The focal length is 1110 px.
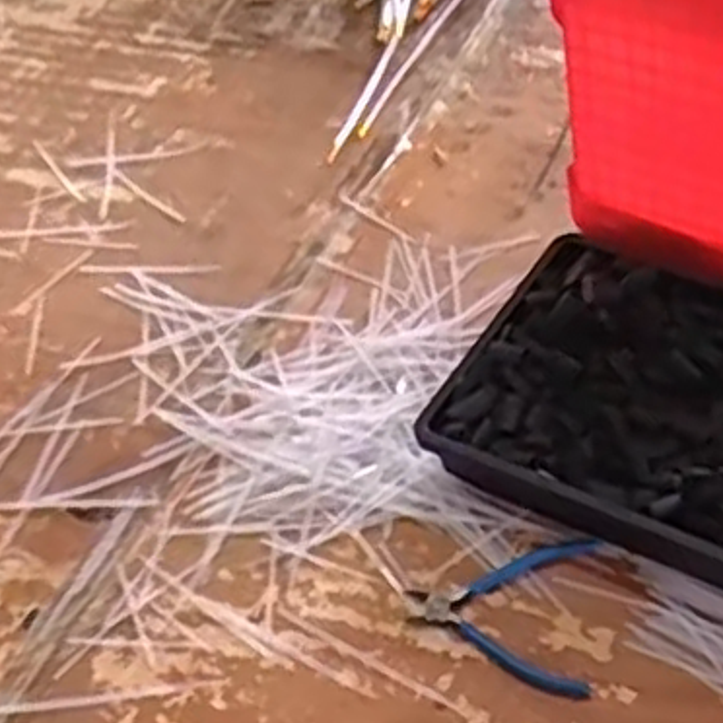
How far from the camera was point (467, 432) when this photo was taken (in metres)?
0.830

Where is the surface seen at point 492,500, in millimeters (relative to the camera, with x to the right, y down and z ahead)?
(100, 106, 848)

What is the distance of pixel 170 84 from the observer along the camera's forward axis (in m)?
1.300

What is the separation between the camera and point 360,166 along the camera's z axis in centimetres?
113.4

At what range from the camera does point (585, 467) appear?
0.807 m

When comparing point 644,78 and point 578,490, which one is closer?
point 578,490

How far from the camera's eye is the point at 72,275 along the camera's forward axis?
3.657ft

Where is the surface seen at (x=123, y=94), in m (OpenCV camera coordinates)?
(-0.243, -0.276, 1.304)

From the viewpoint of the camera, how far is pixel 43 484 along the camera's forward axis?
3.106 ft

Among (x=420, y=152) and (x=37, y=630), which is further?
(x=420, y=152)

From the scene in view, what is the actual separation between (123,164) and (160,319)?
23.7 centimetres

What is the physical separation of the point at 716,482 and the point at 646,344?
140mm

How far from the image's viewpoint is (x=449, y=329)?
0.970 meters

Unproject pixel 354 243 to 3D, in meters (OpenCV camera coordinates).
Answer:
(-0.002, -0.106, 1.074)

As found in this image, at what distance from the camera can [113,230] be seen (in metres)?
1.151

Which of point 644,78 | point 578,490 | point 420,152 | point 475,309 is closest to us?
point 578,490

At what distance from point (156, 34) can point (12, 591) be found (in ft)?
2.358

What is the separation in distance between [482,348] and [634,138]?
21.2 centimetres

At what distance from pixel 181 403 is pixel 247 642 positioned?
9.36 inches

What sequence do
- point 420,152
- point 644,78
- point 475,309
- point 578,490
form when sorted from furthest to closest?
point 420,152
point 475,309
point 644,78
point 578,490

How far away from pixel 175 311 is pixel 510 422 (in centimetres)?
35.9

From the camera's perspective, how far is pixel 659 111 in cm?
87.2

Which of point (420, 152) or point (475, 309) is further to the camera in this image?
point (420, 152)
